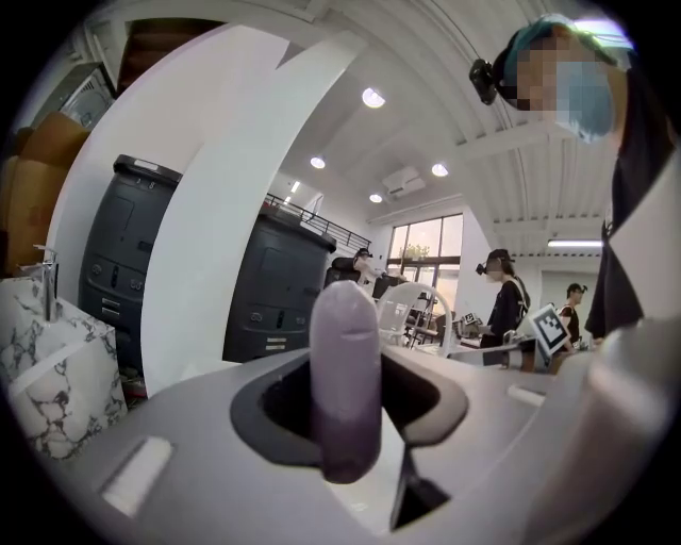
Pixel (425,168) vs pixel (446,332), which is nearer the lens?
pixel (446,332)
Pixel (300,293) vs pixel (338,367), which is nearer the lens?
pixel (338,367)
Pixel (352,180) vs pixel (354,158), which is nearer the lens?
pixel (354,158)
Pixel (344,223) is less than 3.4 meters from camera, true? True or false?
False
